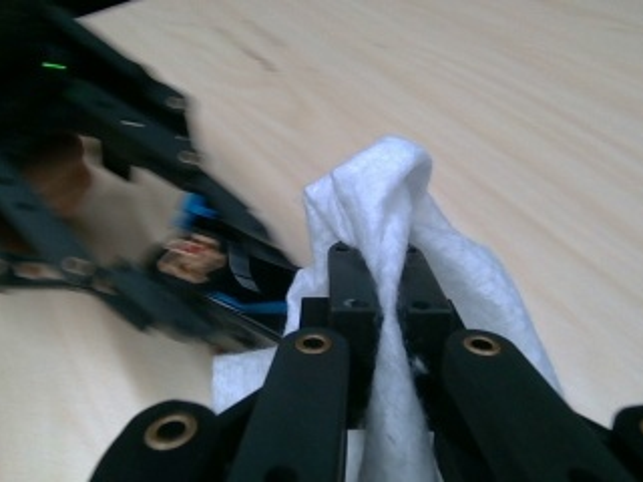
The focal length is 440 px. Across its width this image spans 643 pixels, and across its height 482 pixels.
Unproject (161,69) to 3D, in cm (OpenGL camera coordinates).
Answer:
(-12.2, 13.2, -33.4)

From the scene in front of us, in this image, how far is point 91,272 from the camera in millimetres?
135

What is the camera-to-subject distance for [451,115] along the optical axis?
0.884 ft

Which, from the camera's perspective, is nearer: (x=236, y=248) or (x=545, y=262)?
(x=236, y=248)

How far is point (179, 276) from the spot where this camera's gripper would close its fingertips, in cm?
6.0

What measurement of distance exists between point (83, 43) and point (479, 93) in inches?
8.93

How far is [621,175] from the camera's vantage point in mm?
225

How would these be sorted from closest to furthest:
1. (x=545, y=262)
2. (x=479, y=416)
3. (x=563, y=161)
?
(x=479, y=416) < (x=545, y=262) < (x=563, y=161)

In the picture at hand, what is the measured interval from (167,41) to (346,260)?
34.7cm

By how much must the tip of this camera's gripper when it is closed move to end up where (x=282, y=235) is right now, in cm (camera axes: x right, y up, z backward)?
(-3.0, 0.9, -10.8)

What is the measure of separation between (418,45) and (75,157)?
25.3 cm

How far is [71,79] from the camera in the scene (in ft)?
0.501

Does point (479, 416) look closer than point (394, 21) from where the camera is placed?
Yes

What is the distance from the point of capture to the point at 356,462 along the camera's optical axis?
0.075 metres

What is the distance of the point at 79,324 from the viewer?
0.197 metres

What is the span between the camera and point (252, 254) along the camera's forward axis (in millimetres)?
154

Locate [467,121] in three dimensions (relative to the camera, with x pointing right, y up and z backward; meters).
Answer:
(0.089, 0.073, -0.264)

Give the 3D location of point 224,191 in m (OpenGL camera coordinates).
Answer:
(-0.035, 0.018, -0.159)

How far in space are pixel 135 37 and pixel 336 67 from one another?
18.6 cm

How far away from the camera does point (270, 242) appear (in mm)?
159

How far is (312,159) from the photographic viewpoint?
25.5 cm

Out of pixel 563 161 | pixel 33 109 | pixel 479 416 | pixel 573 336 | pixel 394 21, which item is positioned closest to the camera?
pixel 479 416

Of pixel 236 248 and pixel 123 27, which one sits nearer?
pixel 236 248

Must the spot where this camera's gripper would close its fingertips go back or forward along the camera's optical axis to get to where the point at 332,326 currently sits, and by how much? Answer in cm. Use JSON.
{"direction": "back", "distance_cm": 3.6}

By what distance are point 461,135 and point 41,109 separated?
0.209 m

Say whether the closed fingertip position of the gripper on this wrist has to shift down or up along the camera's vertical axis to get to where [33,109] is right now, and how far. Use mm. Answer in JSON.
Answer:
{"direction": "up", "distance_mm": 51}

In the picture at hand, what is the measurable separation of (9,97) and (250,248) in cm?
9.1
